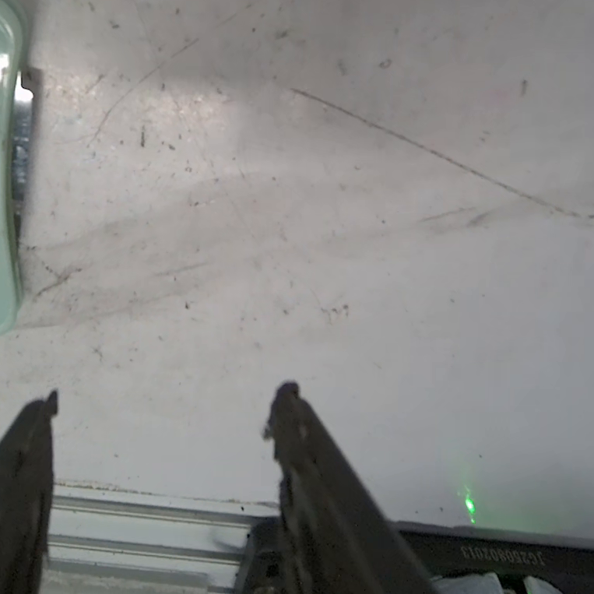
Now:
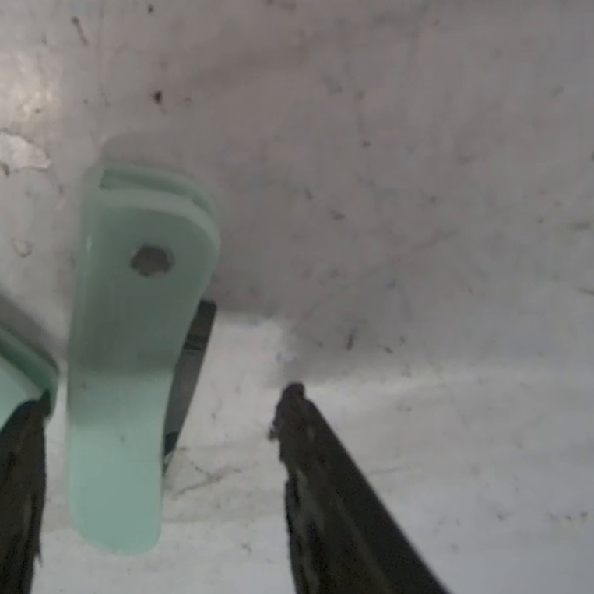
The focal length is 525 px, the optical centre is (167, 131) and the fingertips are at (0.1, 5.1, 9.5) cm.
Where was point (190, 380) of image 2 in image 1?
[26, 169]
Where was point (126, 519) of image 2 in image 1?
out of view
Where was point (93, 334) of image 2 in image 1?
out of view
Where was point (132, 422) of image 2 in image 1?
out of view
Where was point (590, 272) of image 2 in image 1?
[297, 74]
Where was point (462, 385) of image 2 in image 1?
[231, 180]
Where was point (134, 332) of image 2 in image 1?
out of view
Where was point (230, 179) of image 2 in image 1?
out of view
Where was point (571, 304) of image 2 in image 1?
[291, 103]
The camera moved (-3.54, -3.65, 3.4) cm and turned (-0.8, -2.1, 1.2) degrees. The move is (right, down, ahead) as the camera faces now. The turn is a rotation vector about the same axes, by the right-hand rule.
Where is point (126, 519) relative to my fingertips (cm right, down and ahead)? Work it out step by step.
In image 1: out of view, so can't triangulate
Depth: about 11.5 cm
Right of the camera: about -0.9 cm
Down from the camera: about 8.0 cm
From the fingertips = (right, down, depth) - fingertips = (-0.9, 8.0, 11.5) - (0.1, 5.1, 9.5) = (-1.0, 2.9, 2.0) cm
Between the fingers? no
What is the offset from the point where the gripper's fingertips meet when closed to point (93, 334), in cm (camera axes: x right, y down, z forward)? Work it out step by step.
In image 1: out of view, so can't triangulate
Depth: about 8.9 cm
Right of the camera: about -1.2 cm
Down from the camera: about 3.2 cm
From the fingertips = (right, down, depth) - fingertips = (-1.2, 3.2, 8.9) - (0.1, 5.1, 9.5) = (-1.3, -1.9, -0.6) cm
Between the fingers? no
